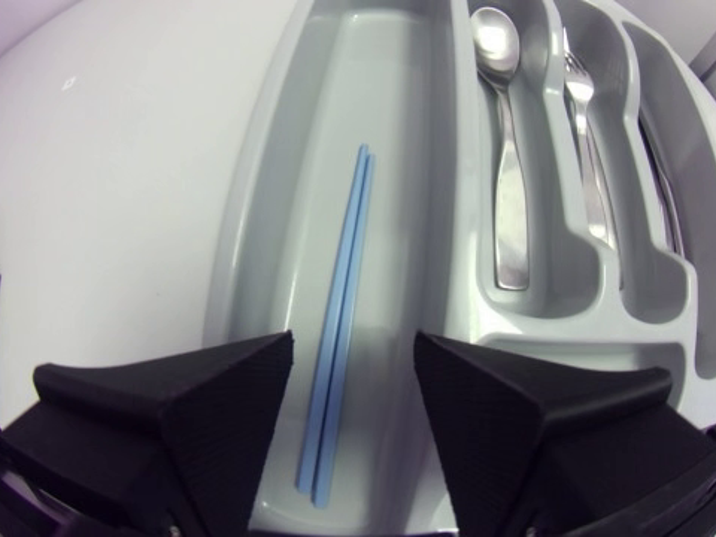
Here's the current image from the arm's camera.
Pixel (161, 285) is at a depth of 0.161 m.
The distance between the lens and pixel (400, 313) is 0.153 m.
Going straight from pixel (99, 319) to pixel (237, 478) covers 0.148 m.
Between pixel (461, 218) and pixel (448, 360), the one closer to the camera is pixel (448, 360).
